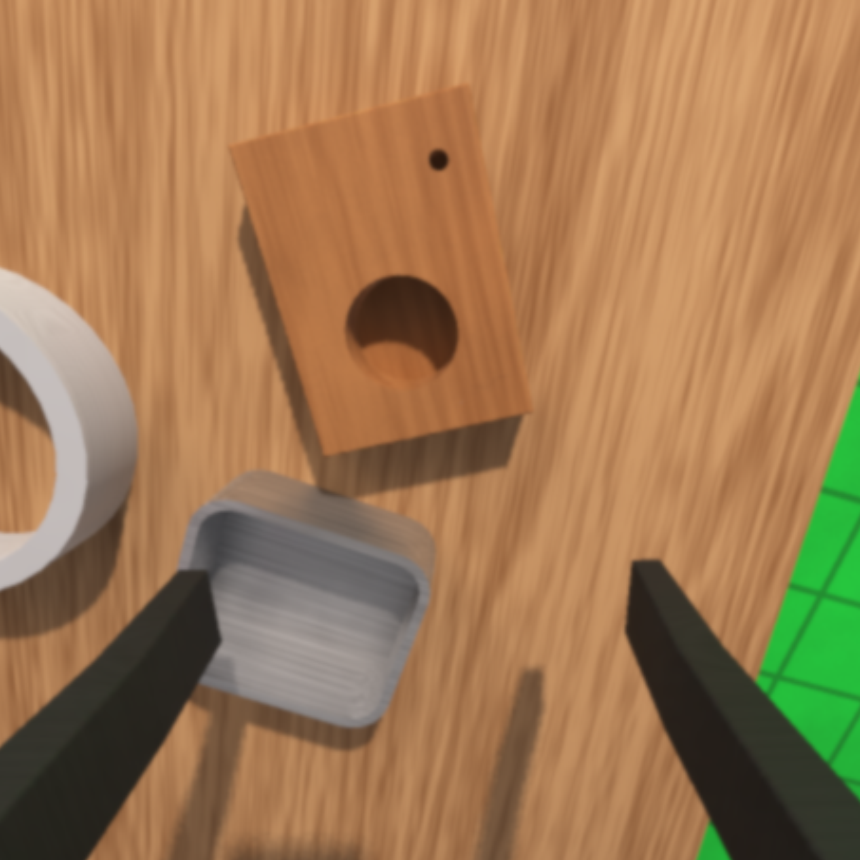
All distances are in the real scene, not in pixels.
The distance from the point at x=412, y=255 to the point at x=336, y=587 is 10.6 cm.
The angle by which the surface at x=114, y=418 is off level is 90°.
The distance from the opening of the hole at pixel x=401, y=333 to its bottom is 1.5 cm.
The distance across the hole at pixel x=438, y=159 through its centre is 0.5 cm.
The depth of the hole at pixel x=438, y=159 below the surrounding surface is 0.6 cm.
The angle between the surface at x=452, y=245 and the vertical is 90°.
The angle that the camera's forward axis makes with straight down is 16°.
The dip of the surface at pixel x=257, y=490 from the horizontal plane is 90°.
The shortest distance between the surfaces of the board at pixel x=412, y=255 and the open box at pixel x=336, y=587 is 1.7 cm.
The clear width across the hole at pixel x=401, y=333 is 2.9 cm.
